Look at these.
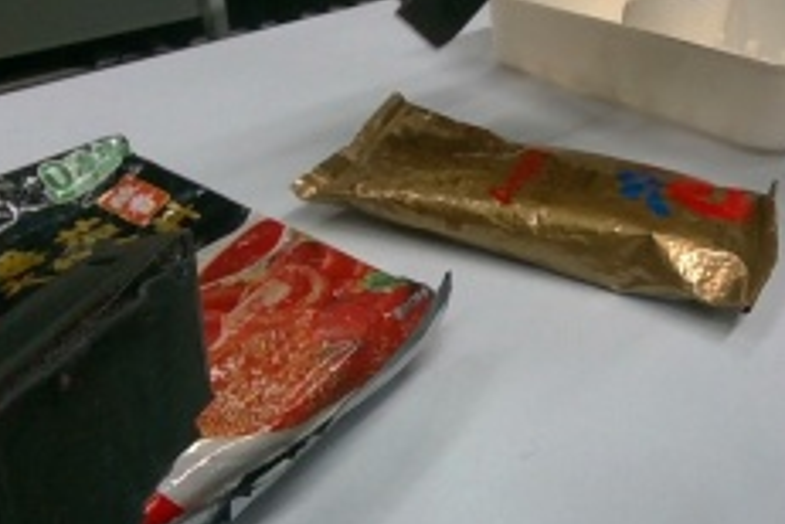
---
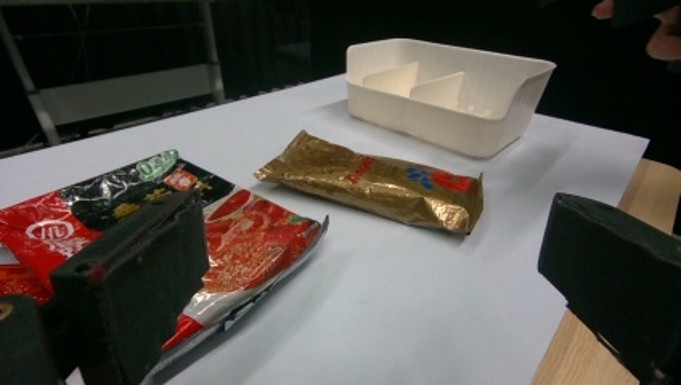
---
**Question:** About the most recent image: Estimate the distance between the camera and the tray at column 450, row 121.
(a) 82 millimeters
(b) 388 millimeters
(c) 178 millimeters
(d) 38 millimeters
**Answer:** (b) 388 millimeters

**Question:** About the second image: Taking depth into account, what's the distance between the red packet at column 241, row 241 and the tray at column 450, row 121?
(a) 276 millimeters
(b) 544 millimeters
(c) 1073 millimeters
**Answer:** (a) 276 millimeters

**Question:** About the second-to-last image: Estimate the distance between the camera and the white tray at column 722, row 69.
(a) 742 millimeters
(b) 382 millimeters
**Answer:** (b) 382 millimeters

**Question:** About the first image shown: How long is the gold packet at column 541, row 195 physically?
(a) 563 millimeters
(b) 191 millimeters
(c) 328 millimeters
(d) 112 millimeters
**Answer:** (b) 191 millimeters

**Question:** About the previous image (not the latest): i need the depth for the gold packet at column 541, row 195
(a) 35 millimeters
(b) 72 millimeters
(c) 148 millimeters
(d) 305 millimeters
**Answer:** (d) 305 millimeters

